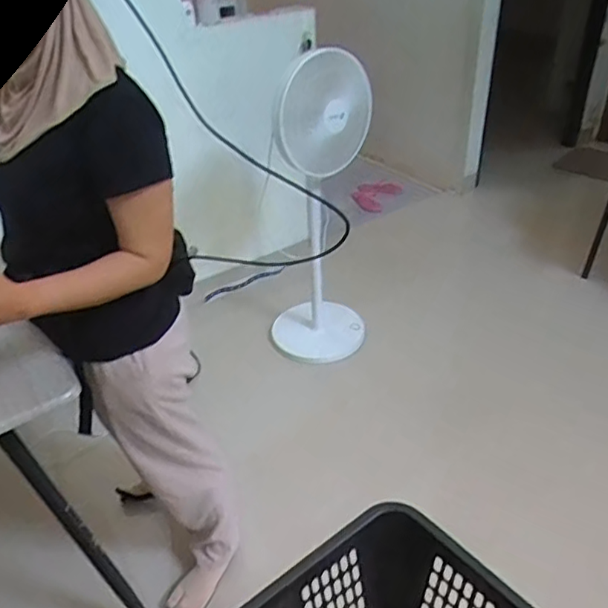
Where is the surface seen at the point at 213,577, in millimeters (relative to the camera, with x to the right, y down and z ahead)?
(-202, 614, 1312)

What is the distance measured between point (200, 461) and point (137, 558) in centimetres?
88.0

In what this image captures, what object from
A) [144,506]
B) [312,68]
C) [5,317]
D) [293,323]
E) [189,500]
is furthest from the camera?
[293,323]

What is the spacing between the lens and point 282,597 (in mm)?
584

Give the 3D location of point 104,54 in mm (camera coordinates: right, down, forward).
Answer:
(-254, -317, 745)

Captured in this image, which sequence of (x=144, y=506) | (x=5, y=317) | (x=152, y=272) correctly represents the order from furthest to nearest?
(x=144, y=506), (x=152, y=272), (x=5, y=317)

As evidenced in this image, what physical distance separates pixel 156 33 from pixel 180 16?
0.114 m

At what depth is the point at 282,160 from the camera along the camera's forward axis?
5.217ft

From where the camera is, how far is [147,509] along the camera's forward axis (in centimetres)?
161.0

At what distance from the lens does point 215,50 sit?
1.706 meters

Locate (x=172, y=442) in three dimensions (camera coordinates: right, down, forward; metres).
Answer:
(-0.239, 0.251, 1.061)

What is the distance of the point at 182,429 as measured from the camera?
106.2cm

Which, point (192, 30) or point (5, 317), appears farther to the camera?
point (192, 30)

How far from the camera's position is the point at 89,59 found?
2.424ft

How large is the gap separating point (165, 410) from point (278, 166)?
0.843 m

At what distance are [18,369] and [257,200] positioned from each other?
3.586 ft

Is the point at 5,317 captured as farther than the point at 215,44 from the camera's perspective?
No

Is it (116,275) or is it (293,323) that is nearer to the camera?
(116,275)

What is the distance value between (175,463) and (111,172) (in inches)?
22.73

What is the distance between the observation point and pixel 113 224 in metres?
0.833

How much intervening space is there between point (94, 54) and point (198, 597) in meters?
1.124

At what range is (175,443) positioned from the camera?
42.13 inches

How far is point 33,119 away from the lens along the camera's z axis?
77.6cm
